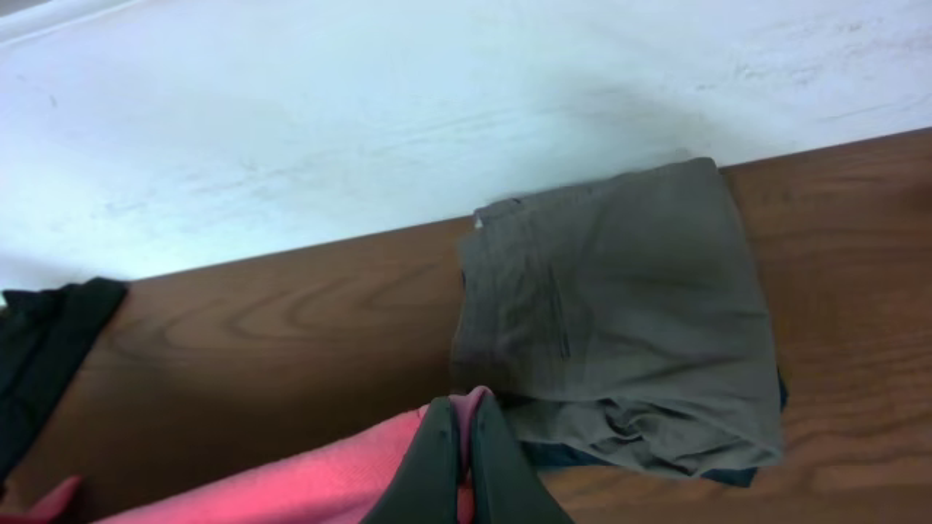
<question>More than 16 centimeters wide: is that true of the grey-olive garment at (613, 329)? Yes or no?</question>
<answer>yes</answer>
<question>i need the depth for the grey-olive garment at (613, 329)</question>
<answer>The depth is 41.2 centimeters.</answer>
